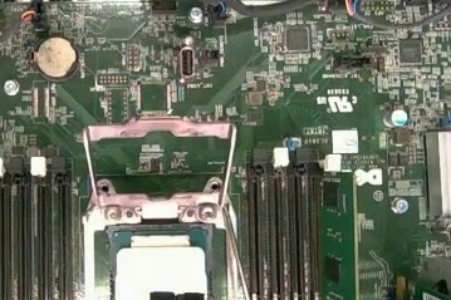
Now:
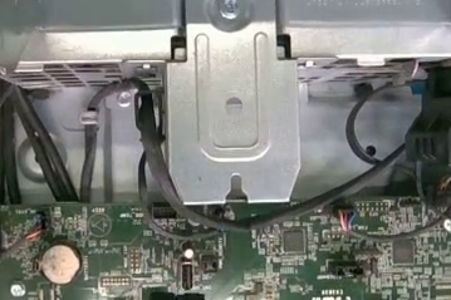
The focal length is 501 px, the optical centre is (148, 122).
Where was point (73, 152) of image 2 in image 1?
out of view
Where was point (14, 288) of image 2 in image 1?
[8, 85]
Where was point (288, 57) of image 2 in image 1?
out of view
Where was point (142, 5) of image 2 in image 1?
out of view
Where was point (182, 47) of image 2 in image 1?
out of view
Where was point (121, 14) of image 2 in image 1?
out of view
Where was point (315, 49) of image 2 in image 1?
out of view
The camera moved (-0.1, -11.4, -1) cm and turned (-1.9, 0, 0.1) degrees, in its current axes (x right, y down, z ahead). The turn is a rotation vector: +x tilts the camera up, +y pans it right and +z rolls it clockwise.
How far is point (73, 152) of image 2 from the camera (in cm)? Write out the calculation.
Same point in image 1: out of view, so can't triangulate
Depth: about 28.1 cm
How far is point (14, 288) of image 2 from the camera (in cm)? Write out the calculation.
Same point in image 1: (8, 85)
Lens distortion: small
Without the rotation = (8, 85) rotated by (1.9, 0, -0.1) degrees = (8, 68)
Shift in y = 68 - 288 = -220 px
Pixels from centre = 68 - 122 = -54 px
Depth = (focal length * move down - pixels from centre * move ahead) / shift = (501 * (-11.4) - (-54) * (-1)) / (-220) = (-5711.4 - 54) / (-220) = -5765.4 / (-220) = 26.2 cm
